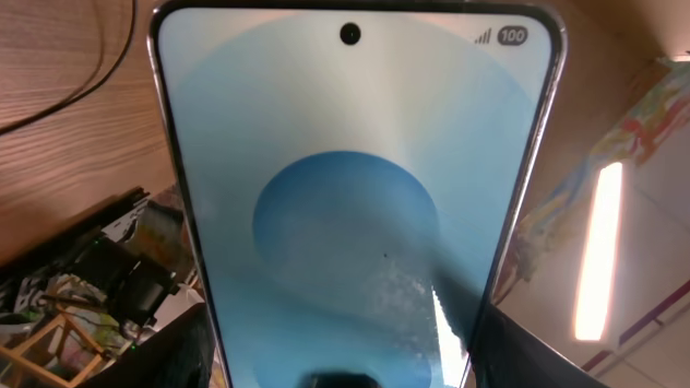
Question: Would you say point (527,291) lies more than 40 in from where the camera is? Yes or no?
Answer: Yes

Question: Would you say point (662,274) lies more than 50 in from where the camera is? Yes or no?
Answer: Yes

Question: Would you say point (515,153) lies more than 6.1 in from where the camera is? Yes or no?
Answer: No

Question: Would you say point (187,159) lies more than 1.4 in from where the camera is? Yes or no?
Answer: Yes

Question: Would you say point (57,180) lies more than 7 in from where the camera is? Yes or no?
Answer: Yes

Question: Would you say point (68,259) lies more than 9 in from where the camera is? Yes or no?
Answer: Yes

